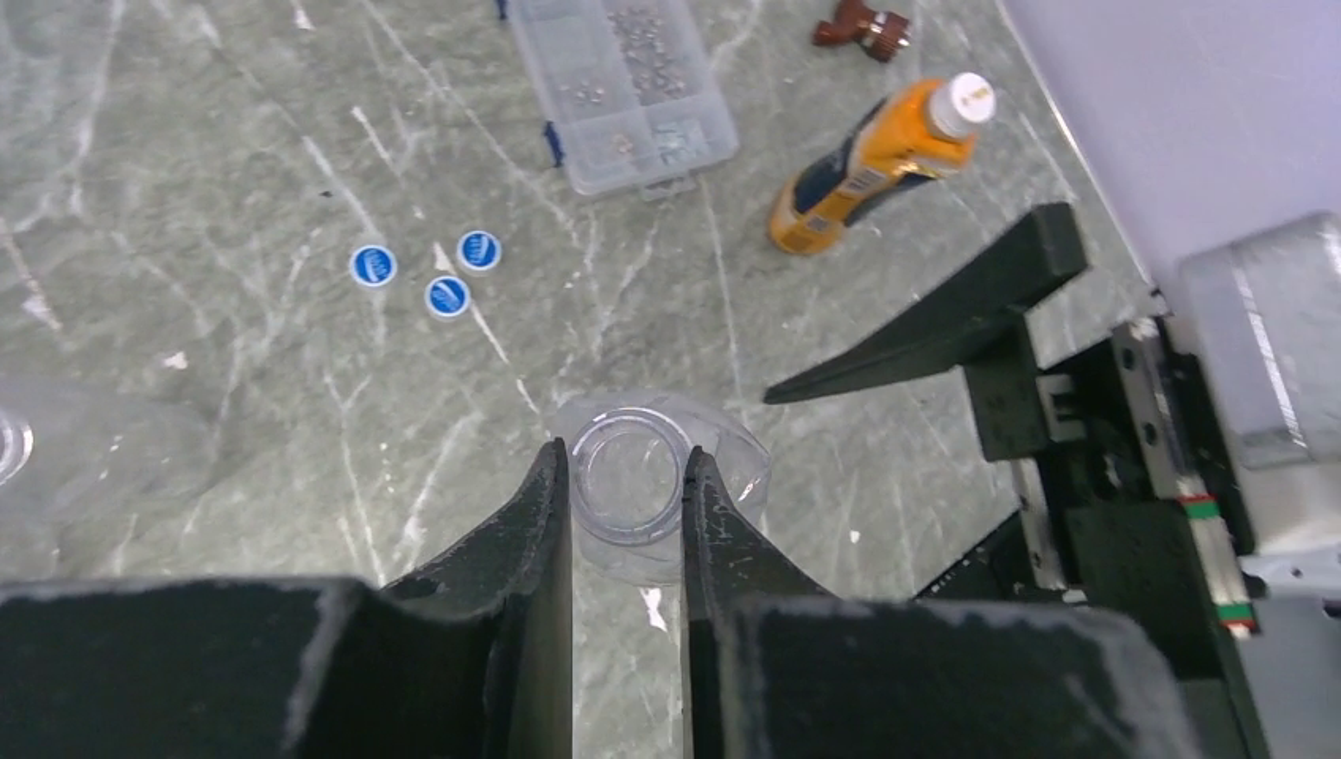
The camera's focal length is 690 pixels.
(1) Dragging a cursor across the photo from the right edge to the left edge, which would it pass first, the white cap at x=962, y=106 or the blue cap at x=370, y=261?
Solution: the white cap
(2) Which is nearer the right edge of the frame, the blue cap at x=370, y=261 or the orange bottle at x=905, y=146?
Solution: the orange bottle
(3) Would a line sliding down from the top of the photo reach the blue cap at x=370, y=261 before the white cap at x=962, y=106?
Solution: no
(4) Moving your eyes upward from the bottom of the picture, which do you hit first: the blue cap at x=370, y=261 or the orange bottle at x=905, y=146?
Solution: the blue cap
